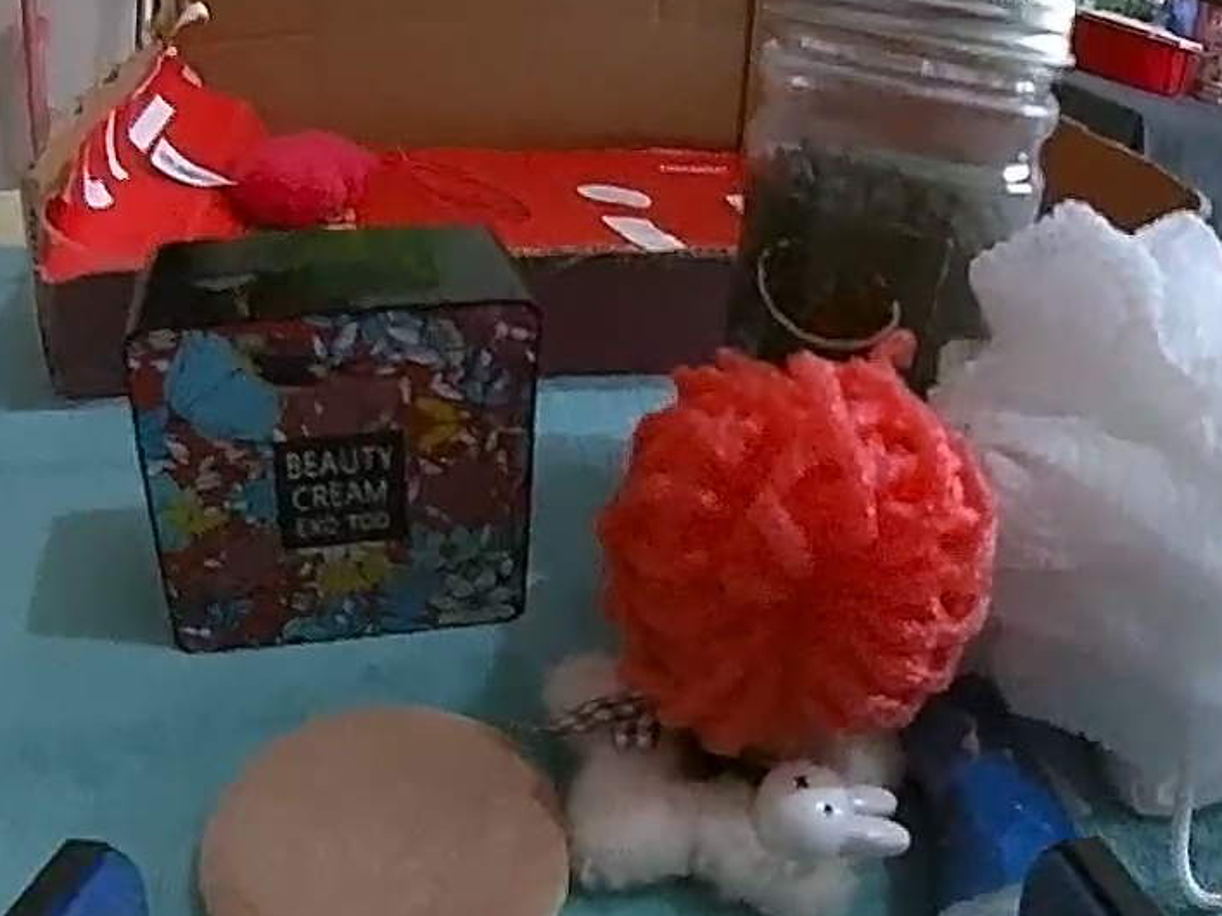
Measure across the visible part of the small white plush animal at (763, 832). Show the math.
Real size ≈ 5.0 cm
Endpoints: (569, 828), (907, 835)
Size in pixels = sqrt((907 - 569)^2 + (835 - 828)^2) = 338 px
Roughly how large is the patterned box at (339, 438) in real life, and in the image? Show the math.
Real size ≈ 7.4 cm
Endpoints: (321, 232), (358, 635)
Size in pixels = sqrt((358 - 321)^2 + (635 - 232)^2) = 405 px
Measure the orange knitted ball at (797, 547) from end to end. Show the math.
Real size ≈ 5.5 cm
Endpoints: (797, 358), (797, 754)
Size in pixels = 754 - 358 = 396 px
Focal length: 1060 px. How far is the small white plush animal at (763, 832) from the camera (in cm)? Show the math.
Depth = focal length * real size / size in pixels = 1060 * 5.0 / 338 = 15.7 cm
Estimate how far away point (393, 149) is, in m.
0.487
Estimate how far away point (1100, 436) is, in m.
0.144
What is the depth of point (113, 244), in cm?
29.4
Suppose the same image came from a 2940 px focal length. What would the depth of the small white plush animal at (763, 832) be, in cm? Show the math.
Depth = focal length * real size / size in pixels = 2940 * 5.0 / 338 = 43.5 cm
